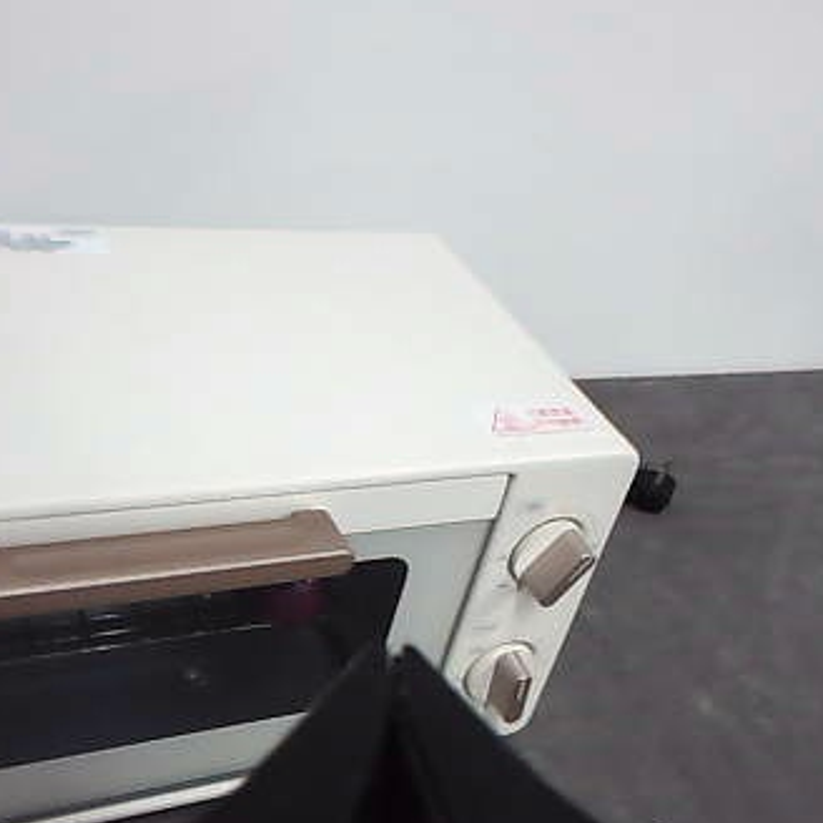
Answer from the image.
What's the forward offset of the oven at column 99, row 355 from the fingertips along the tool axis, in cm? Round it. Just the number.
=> 33
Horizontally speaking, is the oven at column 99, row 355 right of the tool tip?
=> No.
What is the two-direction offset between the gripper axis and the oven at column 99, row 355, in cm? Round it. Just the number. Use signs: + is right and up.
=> [-12, -5]
